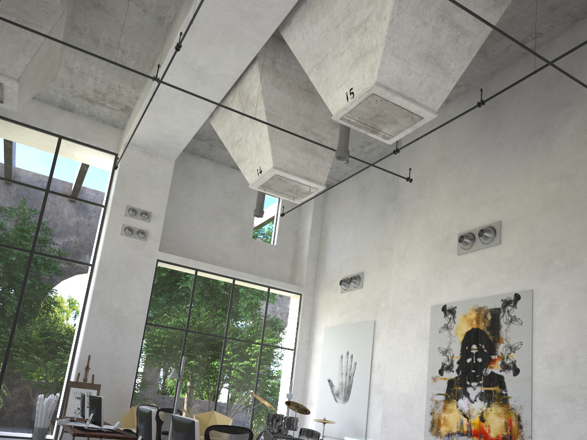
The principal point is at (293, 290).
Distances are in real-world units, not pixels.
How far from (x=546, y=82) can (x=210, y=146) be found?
896 cm

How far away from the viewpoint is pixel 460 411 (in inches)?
364

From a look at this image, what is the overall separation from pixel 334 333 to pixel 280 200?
16.7 feet

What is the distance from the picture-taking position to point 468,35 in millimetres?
7108

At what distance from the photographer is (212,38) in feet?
30.1

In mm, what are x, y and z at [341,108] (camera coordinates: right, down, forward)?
(736, -2790, 7738)

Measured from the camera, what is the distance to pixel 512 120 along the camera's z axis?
31.7 ft

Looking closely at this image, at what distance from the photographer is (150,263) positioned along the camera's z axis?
43.9 ft

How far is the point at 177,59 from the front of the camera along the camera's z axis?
9.89m

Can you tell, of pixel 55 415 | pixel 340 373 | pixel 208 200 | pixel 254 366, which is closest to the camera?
pixel 340 373

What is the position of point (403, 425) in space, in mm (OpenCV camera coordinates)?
(2290, 2826, 10505)

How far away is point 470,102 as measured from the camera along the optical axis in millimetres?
10780

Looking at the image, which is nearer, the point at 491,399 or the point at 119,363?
the point at 491,399

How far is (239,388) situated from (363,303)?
811 inches

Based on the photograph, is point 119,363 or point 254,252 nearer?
point 119,363

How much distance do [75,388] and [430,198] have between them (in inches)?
359

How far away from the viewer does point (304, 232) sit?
16389 mm

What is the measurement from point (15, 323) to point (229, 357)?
19.5m

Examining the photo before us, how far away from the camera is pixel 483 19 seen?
21.0 feet

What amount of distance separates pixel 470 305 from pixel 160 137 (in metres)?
8.70

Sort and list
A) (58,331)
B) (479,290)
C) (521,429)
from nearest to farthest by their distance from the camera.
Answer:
(521,429)
(479,290)
(58,331)

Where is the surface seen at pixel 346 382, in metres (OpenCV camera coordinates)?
(1.40, 2.46, 13.29)

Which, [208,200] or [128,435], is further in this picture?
[208,200]
